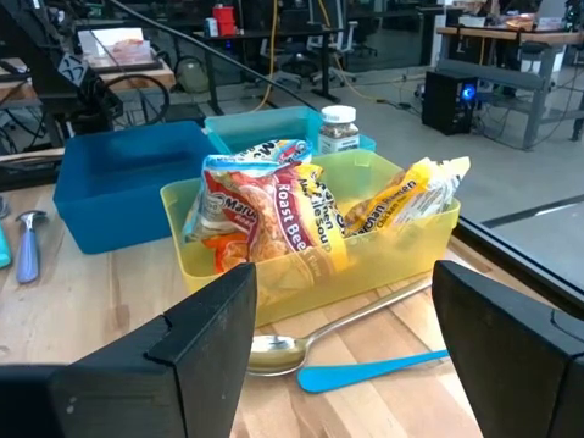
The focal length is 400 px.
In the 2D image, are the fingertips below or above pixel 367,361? above
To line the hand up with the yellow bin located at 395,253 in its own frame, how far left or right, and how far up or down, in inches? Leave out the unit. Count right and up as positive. [2.3, -3.9]
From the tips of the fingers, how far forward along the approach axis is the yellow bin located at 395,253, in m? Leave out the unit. 0.220
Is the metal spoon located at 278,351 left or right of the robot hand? left
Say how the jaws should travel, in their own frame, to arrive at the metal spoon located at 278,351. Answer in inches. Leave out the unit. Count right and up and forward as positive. [-1.5, -5.3, 5.3]
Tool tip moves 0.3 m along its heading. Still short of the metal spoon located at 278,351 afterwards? no
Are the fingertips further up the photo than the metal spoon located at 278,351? yes
